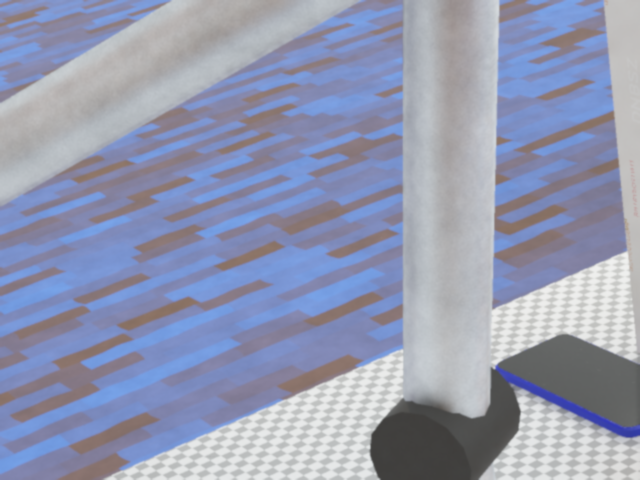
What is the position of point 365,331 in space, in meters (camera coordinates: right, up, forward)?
(0.076, -0.153, 3.118)

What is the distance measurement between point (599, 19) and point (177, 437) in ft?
6.891

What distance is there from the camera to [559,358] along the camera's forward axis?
4.429 feet

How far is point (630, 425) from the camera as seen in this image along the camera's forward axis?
1.244m

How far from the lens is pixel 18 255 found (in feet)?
12.075

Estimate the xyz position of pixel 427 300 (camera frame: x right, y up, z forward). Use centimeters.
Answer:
(5.8, -3.3, 101.1)

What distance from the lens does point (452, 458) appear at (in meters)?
1.034

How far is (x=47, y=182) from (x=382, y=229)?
89.8 centimetres

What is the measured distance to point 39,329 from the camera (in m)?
3.329

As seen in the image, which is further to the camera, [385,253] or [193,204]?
[193,204]

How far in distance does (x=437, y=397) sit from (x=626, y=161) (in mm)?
329

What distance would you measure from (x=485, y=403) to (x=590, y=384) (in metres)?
0.273

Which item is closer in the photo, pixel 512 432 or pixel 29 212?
pixel 512 432

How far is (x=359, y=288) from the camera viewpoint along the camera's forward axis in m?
3.285

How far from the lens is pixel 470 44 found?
944 mm

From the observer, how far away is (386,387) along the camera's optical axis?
1.367 meters

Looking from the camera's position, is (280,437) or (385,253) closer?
(280,437)
